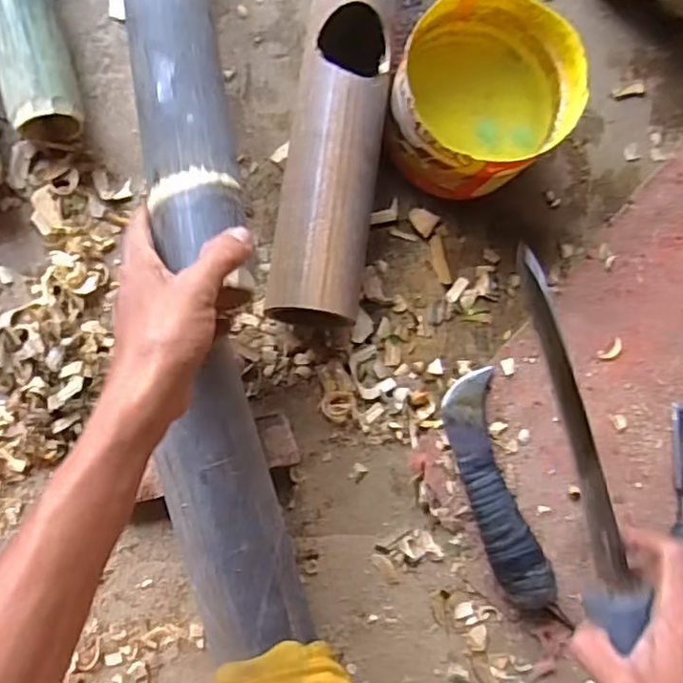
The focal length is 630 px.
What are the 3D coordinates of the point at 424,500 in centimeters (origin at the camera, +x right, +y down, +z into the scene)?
(7.3, 14.2, 56.4)

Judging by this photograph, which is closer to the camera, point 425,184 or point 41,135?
point 41,135

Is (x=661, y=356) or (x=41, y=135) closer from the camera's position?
(x=41, y=135)

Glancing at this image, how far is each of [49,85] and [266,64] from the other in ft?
0.65

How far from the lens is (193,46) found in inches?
16.48

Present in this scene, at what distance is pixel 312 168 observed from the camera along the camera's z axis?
0.50m

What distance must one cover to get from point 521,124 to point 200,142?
332 mm

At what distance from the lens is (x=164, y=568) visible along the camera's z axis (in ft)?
1.73

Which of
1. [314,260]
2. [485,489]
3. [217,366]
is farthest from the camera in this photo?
[485,489]

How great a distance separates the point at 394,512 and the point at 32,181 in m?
0.43

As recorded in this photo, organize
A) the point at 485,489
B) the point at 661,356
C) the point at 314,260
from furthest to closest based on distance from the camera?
1. the point at 661,356
2. the point at 485,489
3. the point at 314,260

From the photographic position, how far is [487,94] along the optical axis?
60.0 cm

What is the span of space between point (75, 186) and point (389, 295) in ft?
0.96

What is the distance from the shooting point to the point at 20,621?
0.801ft

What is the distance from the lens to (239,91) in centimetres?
58.0

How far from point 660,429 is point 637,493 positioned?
0.07 meters

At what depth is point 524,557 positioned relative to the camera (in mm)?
545

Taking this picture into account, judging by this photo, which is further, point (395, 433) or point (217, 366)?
point (395, 433)

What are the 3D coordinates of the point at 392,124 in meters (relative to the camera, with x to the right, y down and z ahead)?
(0.043, -0.189, 0.565)

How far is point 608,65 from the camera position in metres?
0.66

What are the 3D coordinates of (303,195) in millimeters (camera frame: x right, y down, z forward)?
(-31, -115, 503)

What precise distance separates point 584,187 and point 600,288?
0.10m

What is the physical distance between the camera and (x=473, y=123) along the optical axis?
605mm
